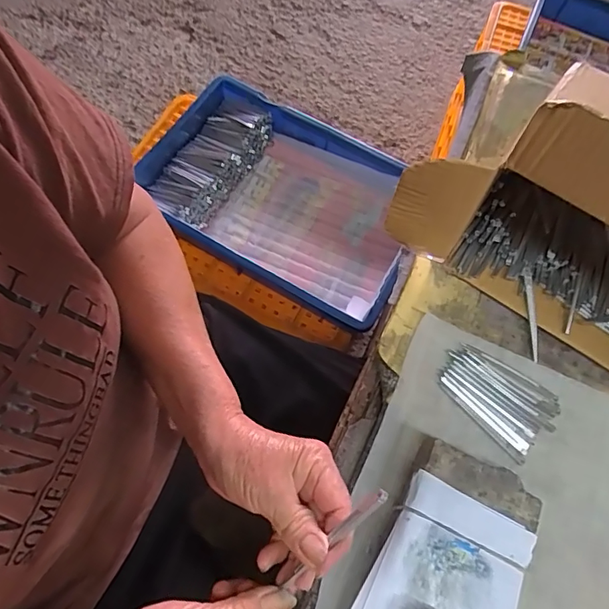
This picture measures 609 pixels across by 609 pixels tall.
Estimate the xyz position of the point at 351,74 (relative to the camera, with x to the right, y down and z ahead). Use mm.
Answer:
(120, -583, 1220)

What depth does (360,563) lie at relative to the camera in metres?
0.365

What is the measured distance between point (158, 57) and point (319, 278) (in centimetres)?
79.1

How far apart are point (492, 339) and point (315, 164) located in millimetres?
482

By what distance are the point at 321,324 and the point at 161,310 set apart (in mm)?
407

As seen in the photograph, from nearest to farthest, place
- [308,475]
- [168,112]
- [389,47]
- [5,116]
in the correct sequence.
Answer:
[5,116], [308,475], [168,112], [389,47]

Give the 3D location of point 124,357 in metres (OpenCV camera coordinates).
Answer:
(-0.129, 0.038, 0.344)

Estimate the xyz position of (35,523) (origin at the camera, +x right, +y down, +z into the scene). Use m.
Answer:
(-0.154, 0.125, 0.275)

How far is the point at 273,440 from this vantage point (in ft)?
1.015

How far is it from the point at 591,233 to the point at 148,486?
0.480m

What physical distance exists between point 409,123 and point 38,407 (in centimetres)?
114.5

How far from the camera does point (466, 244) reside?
0.446 m

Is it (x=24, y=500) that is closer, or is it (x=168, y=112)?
(x=24, y=500)

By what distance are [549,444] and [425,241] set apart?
0.201 meters

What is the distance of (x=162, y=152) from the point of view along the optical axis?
74.4cm

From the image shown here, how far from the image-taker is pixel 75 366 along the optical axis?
10.82 inches

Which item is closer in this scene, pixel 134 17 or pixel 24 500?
pixel 24 500

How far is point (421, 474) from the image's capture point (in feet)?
1.162

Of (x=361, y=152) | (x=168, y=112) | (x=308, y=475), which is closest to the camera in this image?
(x=308, y=475)

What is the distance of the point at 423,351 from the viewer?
43.3 centimetres

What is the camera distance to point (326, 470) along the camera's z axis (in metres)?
0.301

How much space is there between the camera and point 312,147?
0.800m

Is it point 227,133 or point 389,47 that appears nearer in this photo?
point 227,133
